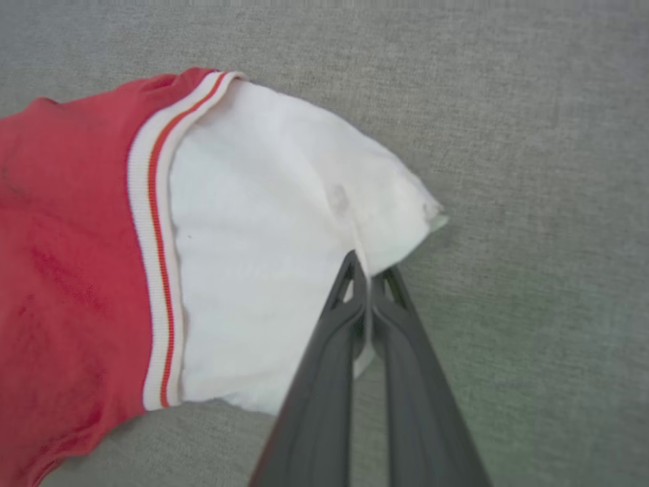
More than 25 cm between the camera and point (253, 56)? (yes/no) no
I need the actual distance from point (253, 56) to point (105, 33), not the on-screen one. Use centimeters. 10.8 cm
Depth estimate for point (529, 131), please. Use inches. 4.7 in
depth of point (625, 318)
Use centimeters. 10.1 cm
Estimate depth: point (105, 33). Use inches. 8.0 in
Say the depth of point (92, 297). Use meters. 0.160 m
